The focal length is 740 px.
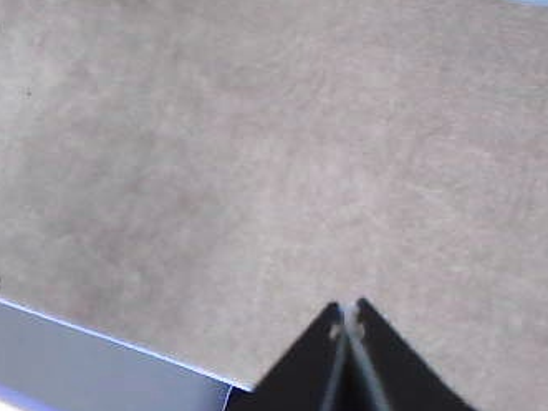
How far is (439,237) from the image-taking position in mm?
336

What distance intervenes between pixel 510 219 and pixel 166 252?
17.9cm

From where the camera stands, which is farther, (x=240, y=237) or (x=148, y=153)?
(x=148, y=153)

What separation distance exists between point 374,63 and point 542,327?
14.7 cm

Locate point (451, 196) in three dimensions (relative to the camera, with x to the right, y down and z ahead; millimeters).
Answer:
(81, -4, 336)

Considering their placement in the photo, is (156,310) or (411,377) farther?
(156,310)

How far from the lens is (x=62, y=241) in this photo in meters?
0.431

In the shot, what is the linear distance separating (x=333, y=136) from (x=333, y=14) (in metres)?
0.064

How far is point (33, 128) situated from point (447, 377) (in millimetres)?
276

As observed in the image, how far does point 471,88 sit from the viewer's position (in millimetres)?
338

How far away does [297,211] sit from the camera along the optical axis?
370 millimetres

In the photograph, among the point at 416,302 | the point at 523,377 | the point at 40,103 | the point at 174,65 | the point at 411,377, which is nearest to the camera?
the point at 411,377

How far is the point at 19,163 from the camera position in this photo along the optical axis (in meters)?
0.452

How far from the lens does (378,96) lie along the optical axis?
35.8 centimetres

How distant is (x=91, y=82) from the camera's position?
436 millimetres

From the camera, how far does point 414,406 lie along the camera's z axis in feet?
0.301

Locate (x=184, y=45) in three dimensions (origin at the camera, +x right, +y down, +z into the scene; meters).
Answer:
(-0.049, -0.087, 0.412)

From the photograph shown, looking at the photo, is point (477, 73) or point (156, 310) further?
point (156, 310)

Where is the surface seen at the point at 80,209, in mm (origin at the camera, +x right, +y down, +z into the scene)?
(-106, 2, 428)

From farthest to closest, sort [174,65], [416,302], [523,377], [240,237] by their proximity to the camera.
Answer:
[174,65] > [240,237] > [416,302] > [523,377]

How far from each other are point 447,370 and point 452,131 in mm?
108

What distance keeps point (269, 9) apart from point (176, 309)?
0.163 metres

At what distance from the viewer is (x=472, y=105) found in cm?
33.7
